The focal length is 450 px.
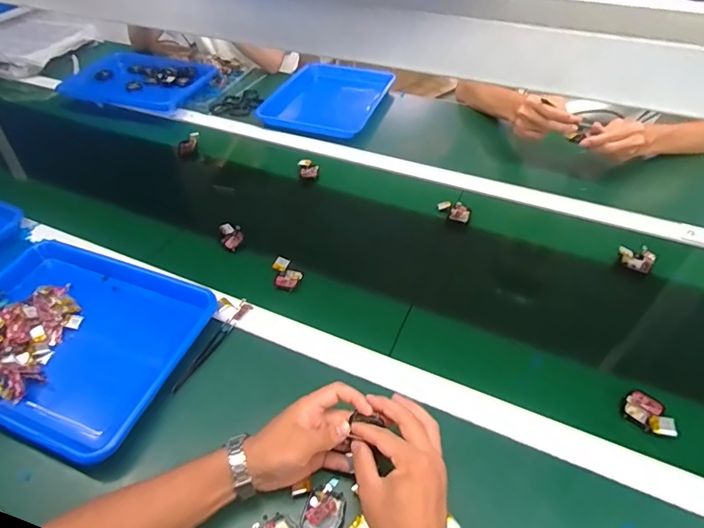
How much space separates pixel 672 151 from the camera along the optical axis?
2.926ft

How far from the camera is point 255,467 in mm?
419

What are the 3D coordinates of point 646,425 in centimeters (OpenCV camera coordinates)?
(32.4, 17.8, 51.3)

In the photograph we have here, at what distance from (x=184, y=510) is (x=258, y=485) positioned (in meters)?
0.070

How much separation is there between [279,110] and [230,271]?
1.742ft

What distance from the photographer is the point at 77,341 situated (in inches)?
22.43

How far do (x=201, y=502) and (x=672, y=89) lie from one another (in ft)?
1.586

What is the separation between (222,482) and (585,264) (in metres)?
1.020

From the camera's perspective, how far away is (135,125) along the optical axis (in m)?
1.087

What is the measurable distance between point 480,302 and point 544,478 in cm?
74.8

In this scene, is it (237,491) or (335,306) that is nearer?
(237,491)

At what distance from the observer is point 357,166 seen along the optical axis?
2.816 ft

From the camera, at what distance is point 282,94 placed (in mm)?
1038

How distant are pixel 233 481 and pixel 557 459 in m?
0.335

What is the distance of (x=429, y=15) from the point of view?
0.294m

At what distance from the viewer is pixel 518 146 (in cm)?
121.4

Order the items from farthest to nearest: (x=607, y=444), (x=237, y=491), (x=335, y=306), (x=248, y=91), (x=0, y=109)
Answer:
(x=0, y=109) > (x=248, y=91) > (x=335, y=306) > (x=607, y=444) > (x=237, y=491)

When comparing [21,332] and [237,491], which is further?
[21,332]

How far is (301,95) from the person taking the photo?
113.1cm

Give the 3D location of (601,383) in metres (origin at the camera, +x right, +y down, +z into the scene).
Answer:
(0.293, 0.141, 0.544)

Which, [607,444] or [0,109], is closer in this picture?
[607,444]

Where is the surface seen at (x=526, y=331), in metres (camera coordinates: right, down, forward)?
(0.453, 0.175, 1.196)

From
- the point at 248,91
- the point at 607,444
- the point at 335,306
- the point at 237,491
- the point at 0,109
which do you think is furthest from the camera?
the point at 0,109
